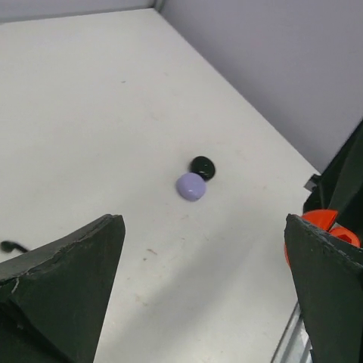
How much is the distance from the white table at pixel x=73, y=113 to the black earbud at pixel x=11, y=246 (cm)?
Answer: 23.5 cm or so.
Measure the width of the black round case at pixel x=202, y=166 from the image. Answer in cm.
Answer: Around 4.7 cm across.
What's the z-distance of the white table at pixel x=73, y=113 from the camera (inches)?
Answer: About 18.9 in.
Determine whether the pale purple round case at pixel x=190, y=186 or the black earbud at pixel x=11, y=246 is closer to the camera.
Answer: It's the black earbud.
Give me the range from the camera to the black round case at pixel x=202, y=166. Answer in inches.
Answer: 21.0 in.
